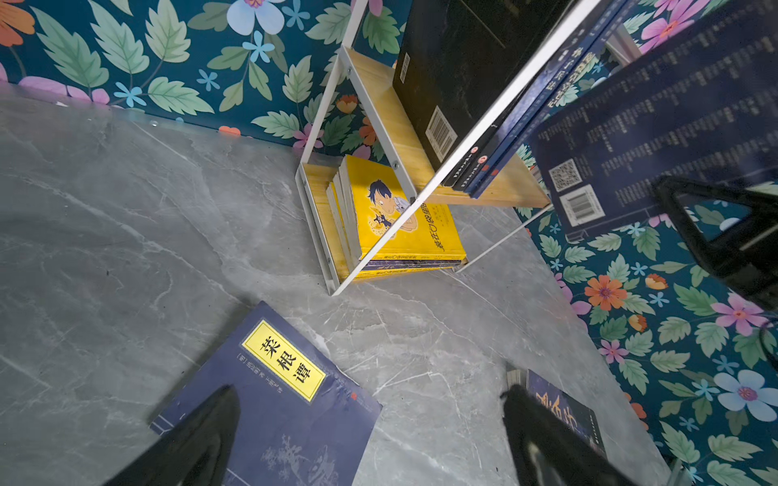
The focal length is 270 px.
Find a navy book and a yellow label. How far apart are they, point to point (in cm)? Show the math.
Navy book: at (309, 416), depth ≈ 28.3 cm
Yellow label: at (266, 343), depth ≈ 29.0 cm
Difference in the image plane ≈ 8.4 cm
Depth difference = 29.0 − 28.3 = 0.7 cm
Straight-line distance = √(difference in the image plane² + depth difference²) = √(8.4² + 0.7²) = 8.4 cm
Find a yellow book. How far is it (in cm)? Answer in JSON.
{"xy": [425, 238], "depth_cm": 42.3}
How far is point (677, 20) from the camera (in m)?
0.552
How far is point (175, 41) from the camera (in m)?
0.342
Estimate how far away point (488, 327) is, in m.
0.519
